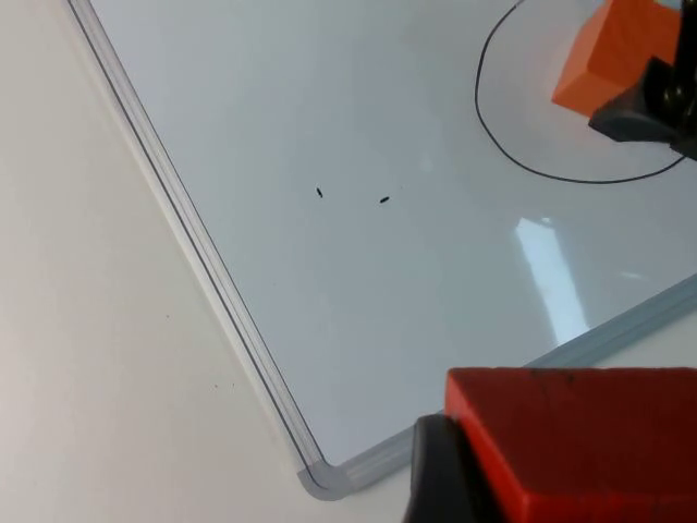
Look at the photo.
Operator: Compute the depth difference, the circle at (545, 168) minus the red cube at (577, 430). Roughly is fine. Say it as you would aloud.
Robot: thirty centimetres
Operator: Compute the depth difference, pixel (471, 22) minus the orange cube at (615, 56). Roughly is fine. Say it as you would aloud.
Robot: five centimetres
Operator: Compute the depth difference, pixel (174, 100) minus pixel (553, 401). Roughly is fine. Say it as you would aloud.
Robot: twenty-eight centimetres
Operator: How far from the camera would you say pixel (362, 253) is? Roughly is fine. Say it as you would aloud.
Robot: thirty-nine centimetres
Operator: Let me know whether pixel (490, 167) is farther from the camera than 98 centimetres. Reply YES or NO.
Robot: NO
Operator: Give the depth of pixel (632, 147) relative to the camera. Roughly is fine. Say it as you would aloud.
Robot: forty centimetres
